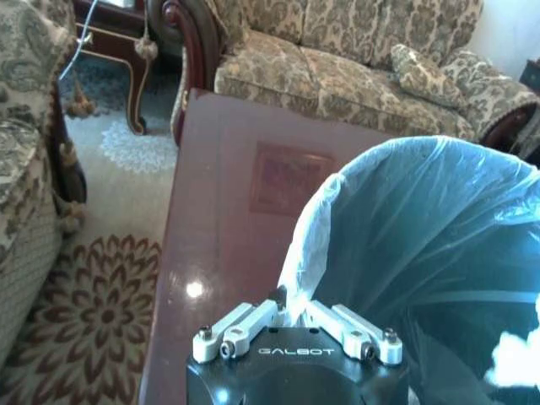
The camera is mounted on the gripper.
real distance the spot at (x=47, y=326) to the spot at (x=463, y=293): 1.148 m
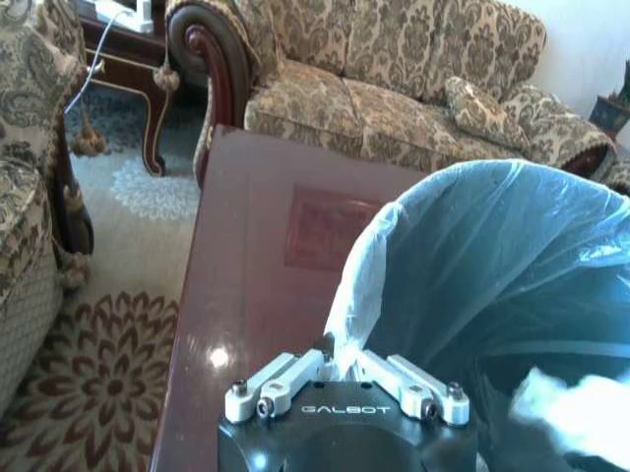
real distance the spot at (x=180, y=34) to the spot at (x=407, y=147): 1.030 m
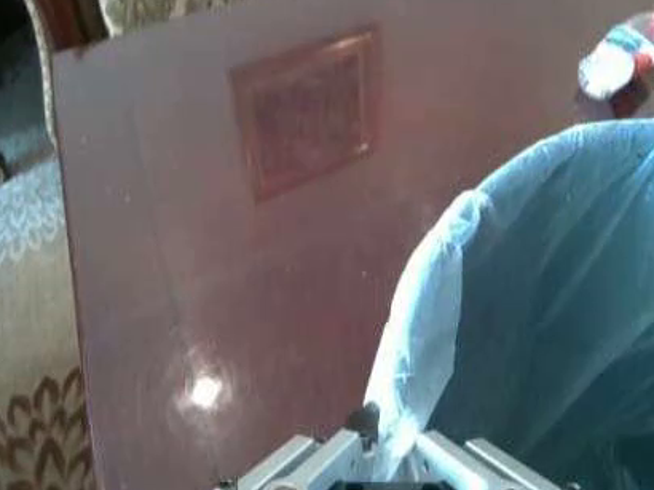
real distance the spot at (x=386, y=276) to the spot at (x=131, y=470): 0.312 m
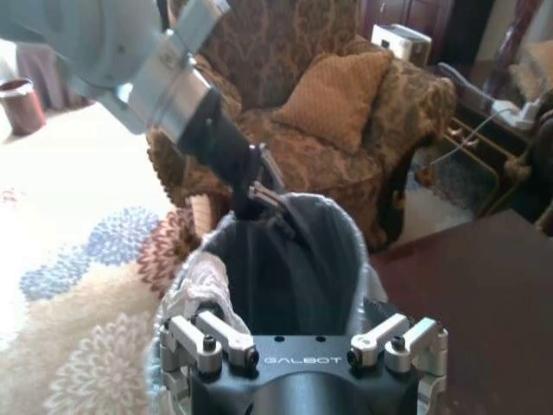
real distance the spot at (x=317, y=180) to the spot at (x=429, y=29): 1.785 m
